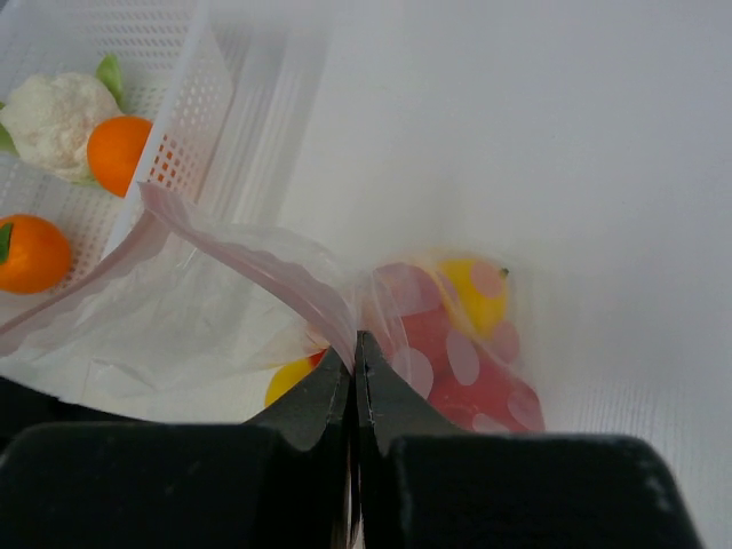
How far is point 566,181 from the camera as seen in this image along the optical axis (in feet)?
1.13

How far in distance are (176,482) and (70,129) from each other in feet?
1.66

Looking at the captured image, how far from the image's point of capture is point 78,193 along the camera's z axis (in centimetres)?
49.6

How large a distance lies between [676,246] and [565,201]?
0.263ft

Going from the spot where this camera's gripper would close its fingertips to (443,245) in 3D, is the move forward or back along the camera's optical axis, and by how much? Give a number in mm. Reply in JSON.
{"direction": "forward", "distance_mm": 212}

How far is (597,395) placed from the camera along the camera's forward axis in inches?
11.87

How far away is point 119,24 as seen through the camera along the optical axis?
454 millimetres

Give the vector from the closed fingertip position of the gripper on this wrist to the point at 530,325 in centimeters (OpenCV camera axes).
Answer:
(12.3, 1.4, 17.7)

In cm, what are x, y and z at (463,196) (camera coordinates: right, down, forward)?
(8.0, -6.7, 36.6)

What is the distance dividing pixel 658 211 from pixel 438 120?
18.6cm

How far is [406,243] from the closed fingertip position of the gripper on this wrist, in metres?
0.23

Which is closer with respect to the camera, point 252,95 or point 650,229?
point 650,229

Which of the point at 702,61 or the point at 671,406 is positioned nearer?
the point at 671,406

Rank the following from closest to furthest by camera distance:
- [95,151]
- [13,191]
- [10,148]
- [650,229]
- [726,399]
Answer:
[726,399], [650,229], [95,151], [10,148], [13,191]

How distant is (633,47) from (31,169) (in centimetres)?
60.8

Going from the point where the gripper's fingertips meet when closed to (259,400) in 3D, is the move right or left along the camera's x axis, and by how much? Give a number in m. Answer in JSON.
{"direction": "left", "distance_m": 0.086}

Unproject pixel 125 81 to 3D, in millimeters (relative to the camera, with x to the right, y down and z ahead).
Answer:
(-275, -225, 507)

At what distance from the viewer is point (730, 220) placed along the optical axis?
0.30 metres

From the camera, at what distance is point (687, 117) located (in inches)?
13.00

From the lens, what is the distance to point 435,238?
0.36 m

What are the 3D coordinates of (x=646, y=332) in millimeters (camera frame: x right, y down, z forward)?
(191, 37, 302)

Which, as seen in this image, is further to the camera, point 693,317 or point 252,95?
point 252,95

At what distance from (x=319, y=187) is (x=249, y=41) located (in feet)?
0.67

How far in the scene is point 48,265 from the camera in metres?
0.43

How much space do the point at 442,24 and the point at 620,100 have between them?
0.17 metres

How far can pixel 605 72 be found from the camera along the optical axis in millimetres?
357

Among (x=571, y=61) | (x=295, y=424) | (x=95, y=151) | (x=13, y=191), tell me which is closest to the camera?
(x=295, y=424)
